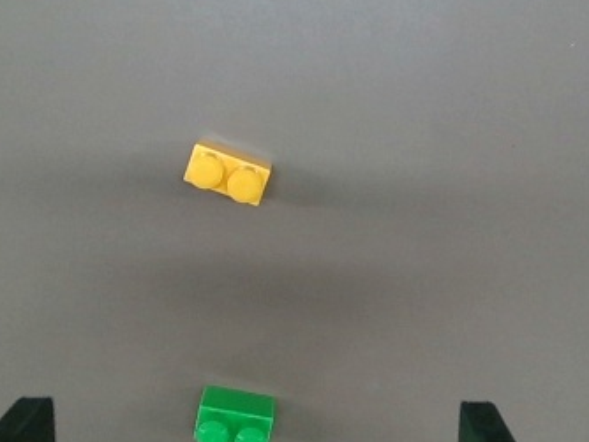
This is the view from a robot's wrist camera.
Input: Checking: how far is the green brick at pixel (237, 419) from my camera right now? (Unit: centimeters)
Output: 58.6cm
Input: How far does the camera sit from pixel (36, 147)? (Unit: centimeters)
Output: 56.6cm
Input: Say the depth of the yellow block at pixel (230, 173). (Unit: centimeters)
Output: 53.3cm
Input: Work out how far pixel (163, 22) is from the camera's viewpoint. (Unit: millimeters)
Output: 542mm
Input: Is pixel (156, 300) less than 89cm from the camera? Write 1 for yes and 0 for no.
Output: 1
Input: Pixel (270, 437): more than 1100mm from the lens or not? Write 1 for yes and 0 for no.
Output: 0
